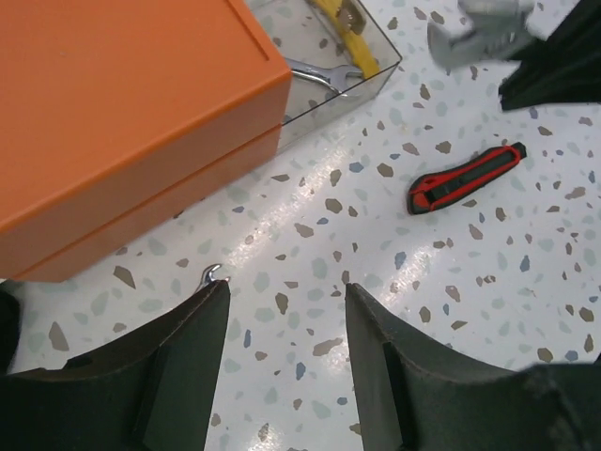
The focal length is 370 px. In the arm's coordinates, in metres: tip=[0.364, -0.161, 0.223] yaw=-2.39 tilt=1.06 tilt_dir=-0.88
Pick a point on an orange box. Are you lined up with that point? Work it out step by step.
Orange box: at (141, 103)
Where the gripper would land if lowered straight down: (270, 299)
Offset right in the image ≈ -0.086 m
Offset up in the image ≈ 0.112 m
Image right, in the arm's axes = (cos(yaw), sin(yaw)) = (cos(-2.39), sin(-2.39)) = (-0.731, -0.683)
Image up, in the arm's axes = (-sin(yaw), cos(yaw)) = (0.683, -0.731)
Move = offset right * image right + offset up * image up = -0.086 * (-0.731, -0.683) + 0.112 * (0.683, -0.731) = (0.139, -0.023) m
Target = tip + move = (0.364, -0.161) + (0.139, -0.023) = (0.503, -0.184) m
Distance to move = sqrt(0.139^2 + (-0.023)^2) = 0.141 m
Lined up (within 0.02 m)? 0.141 >= 0.02, so no
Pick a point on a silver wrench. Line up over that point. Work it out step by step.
Silver wrench: at (332, 79)
Where the gripper would land if lowered straight down: (270, 299)
Offset right in the image ≈ 0.062 m
Offset up in the image ≈ 0.239 m
Image right, in the arm's axes = (cos(yaw), sin(yaw)) = (cos(-2.39), sin(-2.39)) = (-0.731, -0.683)
Image up, in the arm's axes = (-sin(yaw), cos(yaw)) = (0.683, -0.731)
Move = offset right * image right + offset up * image up = 0.062 * (-0.731, -0.683) + 0.239 * (0.683, -0.731) = (0.118, -0.217) m
Target = tip + move = (0.364, -0.161) + (0.118, -0.217) = (0.482, -0.378) m
Distance to move = sqrt(0.118^2 + (-0.217)^2) = 0.247 m
Lined up before the move (within 0.02 m)? 0.247 >= 0.02, so no
